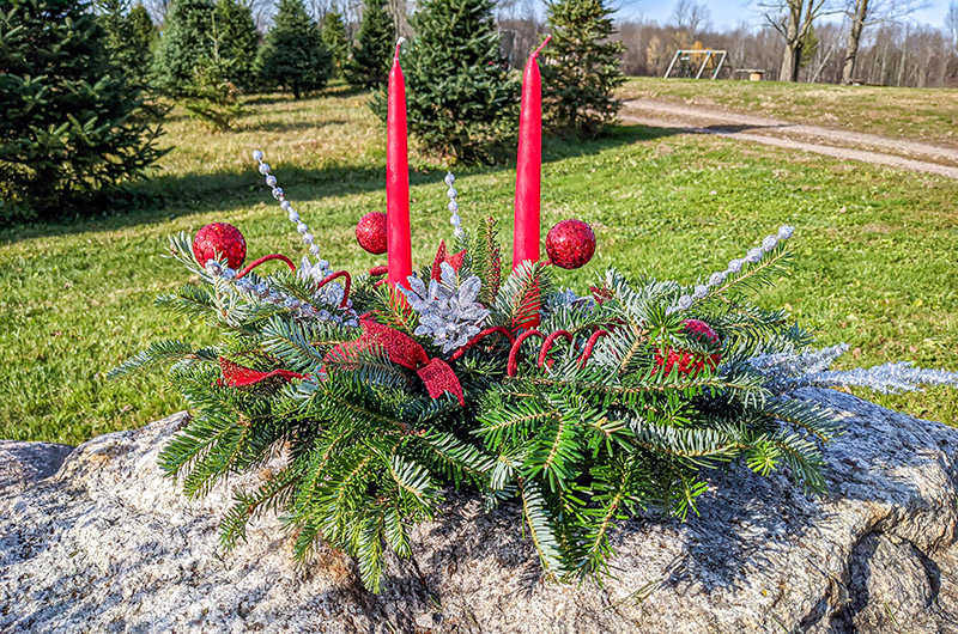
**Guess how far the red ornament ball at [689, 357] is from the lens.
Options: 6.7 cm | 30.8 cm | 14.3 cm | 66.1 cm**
66.1 cm

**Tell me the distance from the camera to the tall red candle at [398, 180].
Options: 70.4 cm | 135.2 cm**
70.4 cm

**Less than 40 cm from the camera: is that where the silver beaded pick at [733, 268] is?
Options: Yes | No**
No

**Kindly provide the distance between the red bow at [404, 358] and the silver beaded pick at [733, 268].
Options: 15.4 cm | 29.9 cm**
29.9 cm

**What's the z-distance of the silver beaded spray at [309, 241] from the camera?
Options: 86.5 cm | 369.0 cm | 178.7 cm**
86.5 cm

